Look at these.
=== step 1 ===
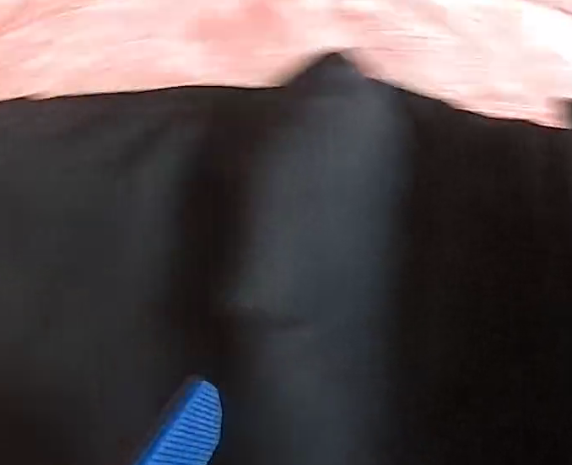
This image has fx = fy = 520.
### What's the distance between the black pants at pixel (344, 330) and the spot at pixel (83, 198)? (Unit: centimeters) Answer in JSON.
{"result_cm": 12.5}

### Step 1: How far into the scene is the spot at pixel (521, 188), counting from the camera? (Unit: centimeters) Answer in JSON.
{"result_cm": 19.4}

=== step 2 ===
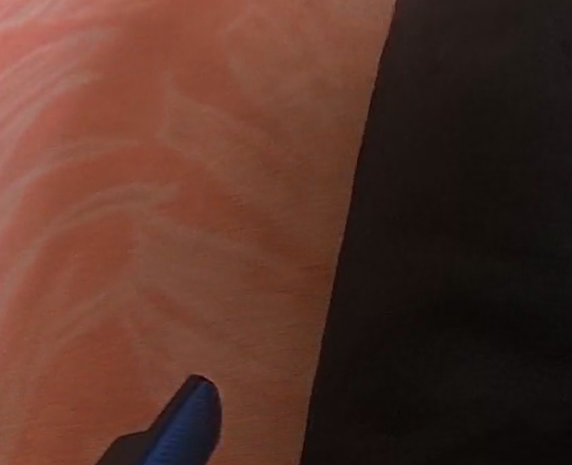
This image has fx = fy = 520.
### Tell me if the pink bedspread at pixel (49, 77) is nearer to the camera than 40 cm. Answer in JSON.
{"result": true}

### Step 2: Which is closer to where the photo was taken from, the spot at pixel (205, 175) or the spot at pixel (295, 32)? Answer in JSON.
{"result": "spot at pixel (205, 175)"}

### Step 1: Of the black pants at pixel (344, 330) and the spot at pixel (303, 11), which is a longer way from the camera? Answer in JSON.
{"result": "spot at pixel (303, 11)"}

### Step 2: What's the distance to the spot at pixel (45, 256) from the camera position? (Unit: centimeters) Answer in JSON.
{"result_cm": 14.9}

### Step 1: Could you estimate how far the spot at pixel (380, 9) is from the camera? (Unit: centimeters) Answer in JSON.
{"result_cm": 37.2}

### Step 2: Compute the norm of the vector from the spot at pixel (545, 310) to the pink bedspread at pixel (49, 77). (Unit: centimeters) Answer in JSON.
{"result_cm": 17.4}

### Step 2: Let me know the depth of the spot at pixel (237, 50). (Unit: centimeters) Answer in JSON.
{"result_cm": 19.8}

